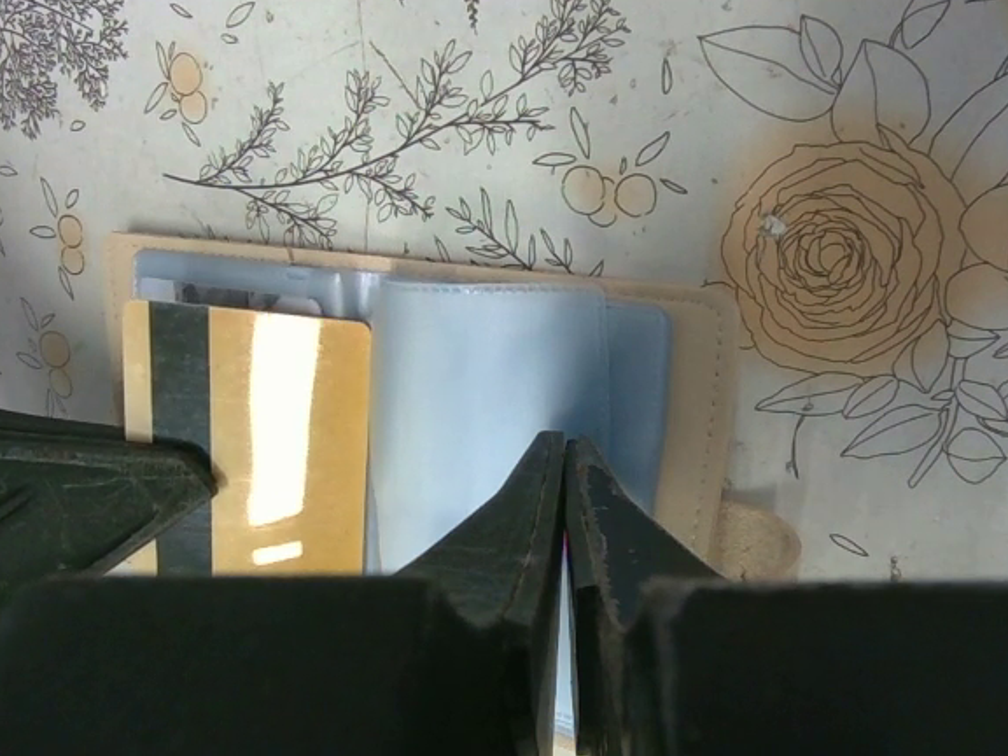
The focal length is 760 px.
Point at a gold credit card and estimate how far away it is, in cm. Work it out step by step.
Position in the image: (244, 378)
Edge pixels: (130, 438), (366, 438)
Apparent size = 366 - 130 = 236 px
True size ≈ 5.4 cm
Depth = focal length * true size / apparent size = 760 * 5.4 / 236 = 17.4 cm
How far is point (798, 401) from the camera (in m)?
0.14
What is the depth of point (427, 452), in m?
0.17
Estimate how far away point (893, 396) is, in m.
0.13
